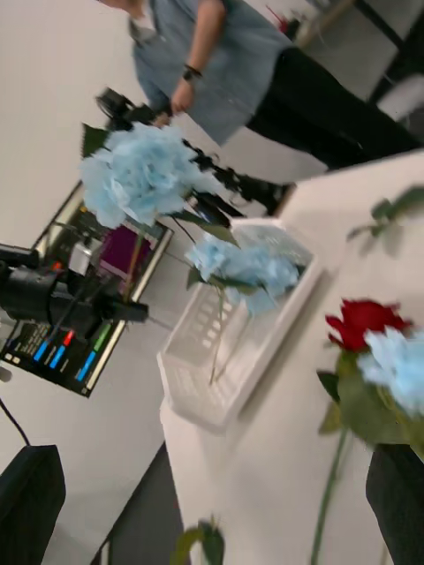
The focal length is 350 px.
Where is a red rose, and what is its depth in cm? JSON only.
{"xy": [355, 320], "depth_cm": 37.7}
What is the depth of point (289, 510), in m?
0.416
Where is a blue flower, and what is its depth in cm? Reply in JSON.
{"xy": [397, 362], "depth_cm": 29.0}
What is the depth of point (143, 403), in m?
2.541
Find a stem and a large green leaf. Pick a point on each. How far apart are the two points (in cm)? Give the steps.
Stem: pixel (333, 473), depth ≈ 38.6 cm
Large green leaf: pixel (362, 409), depth ≈ 35.7 cm
Difference across the image ≈ 8.6 cm
Depth difference = 38.6 - 35.7 = 2.9 cm
Straight-line distance = sqrt(difference across the image^2 + depth difference^2) = sqrt(8.6^2 + 2.9^2) = 9.1 cm
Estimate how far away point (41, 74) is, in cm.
197.9
